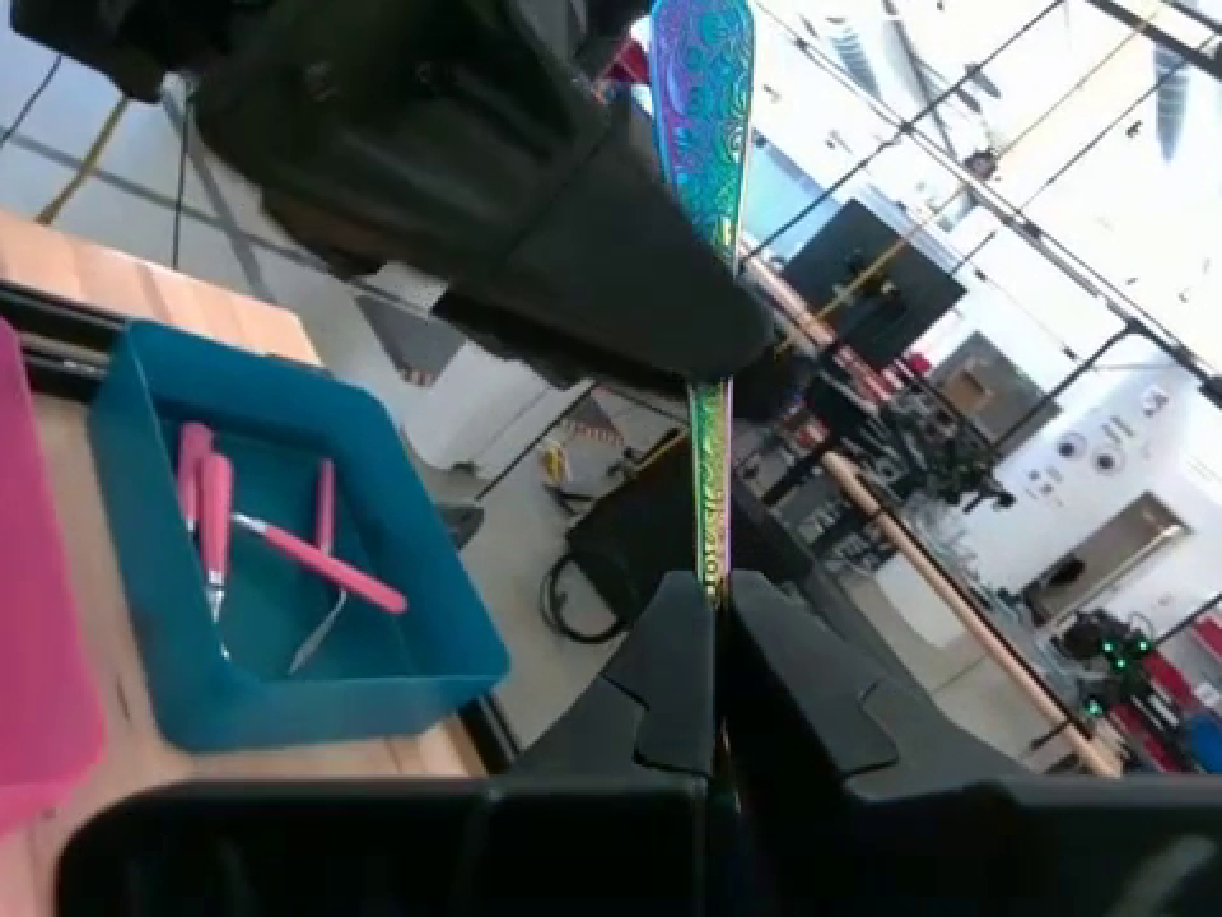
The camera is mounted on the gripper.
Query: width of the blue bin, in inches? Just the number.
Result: 7.6
